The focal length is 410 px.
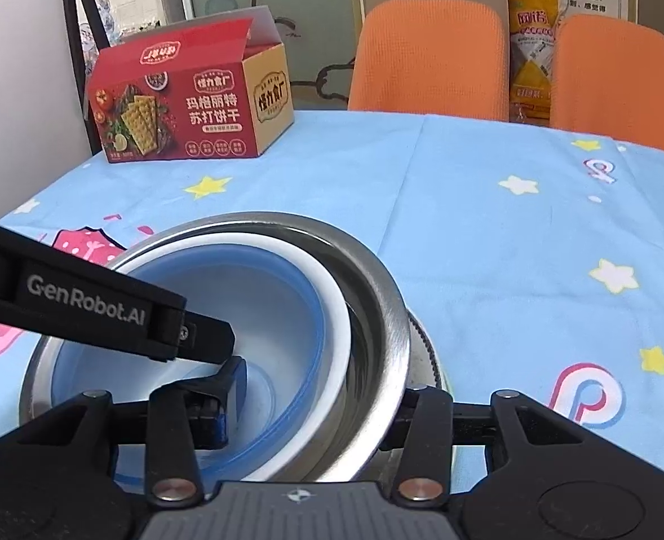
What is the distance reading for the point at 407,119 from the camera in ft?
1.622

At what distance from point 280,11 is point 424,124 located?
4.008 ft

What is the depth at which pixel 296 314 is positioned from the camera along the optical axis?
13.8cm

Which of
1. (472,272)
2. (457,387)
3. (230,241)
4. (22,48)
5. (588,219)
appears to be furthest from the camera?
(22,48)

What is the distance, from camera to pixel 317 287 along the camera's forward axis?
127mm

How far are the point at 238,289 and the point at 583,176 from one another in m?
0.362

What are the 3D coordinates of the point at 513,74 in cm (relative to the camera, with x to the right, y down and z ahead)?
(54.3, -56.6, 106.1)

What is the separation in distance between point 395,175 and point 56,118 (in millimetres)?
649

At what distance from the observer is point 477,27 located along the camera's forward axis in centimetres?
76.1

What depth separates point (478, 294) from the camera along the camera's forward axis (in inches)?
9.60

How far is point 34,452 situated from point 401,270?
0.237m

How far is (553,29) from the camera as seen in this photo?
0.992 metres

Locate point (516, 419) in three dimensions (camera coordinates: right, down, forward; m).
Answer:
(0.038, 0.030, 0.076)

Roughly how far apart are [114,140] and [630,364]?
57.1cm

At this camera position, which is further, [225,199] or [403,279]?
[225,199]

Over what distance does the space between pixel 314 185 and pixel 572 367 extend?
0.869 ft

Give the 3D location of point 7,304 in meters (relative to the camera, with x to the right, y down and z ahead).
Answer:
(-0.062, 0.007, 0.063)

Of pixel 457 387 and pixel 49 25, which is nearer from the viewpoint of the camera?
pixel 457 387

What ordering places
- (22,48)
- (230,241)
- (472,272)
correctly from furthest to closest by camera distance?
(22,48), (472,272), (230,241)

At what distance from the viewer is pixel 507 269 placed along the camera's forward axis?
26.0cm

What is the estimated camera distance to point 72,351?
130 mm

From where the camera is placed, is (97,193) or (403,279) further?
(97,193)

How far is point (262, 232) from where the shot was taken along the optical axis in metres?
0.160
